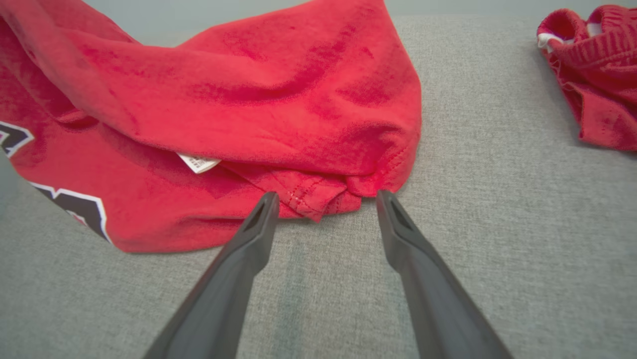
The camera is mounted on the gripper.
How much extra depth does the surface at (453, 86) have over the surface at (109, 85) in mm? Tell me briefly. by 46 millimeters
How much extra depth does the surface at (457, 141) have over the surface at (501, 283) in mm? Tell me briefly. by 46 millimeters
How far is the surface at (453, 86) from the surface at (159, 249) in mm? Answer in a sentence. It comes to 227 millimeters.
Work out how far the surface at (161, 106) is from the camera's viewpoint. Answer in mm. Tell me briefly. About 139 millimeters from the camera.
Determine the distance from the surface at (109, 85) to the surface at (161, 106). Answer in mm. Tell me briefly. Around 34 millimeters.
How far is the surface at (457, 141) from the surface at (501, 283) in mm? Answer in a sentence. That's roughly 82 millimeters.
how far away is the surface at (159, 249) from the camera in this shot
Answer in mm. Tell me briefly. About 138 millimeters.
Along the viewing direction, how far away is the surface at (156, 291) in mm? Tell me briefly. Around 132 millimeters.
